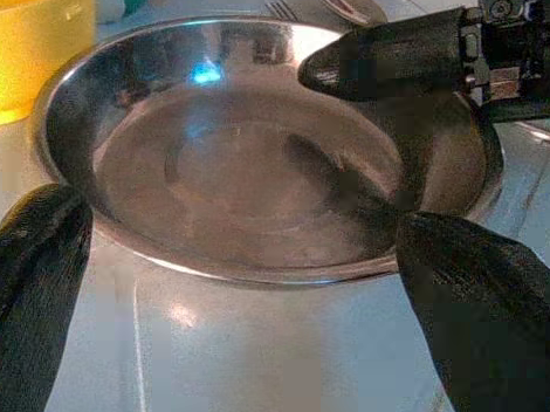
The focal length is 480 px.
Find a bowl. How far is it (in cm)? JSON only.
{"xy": [222, 170], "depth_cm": 19.4}
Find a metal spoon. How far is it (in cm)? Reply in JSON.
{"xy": [344, 0], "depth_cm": 30.0}
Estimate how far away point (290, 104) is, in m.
0.224
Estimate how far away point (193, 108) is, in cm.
22.0
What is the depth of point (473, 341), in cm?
7.3
